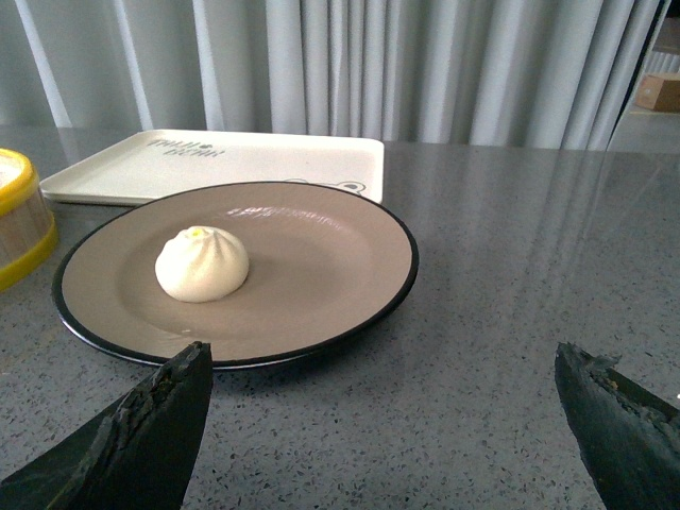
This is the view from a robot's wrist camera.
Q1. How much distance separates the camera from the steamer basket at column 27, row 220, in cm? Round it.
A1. 33

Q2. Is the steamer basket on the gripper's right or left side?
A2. left

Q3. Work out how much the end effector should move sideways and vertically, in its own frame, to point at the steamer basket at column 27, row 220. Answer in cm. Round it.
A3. left: 26 and down: 7

